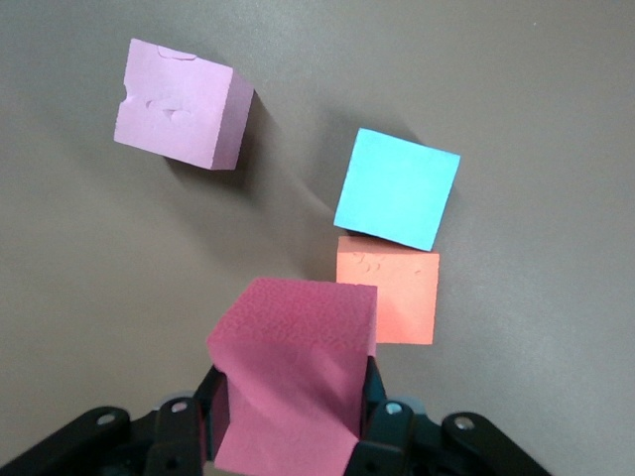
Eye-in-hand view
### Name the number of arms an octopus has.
An octopus has eight arms.

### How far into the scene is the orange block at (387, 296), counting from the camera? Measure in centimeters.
23.9

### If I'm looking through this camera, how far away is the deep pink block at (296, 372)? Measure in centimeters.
12.8

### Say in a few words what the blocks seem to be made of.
Soft foam

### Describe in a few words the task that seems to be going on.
Picking up coloured blocks

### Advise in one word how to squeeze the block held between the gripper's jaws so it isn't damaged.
Gently

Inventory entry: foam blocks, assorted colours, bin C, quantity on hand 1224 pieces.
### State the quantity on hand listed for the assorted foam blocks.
1224 pieces

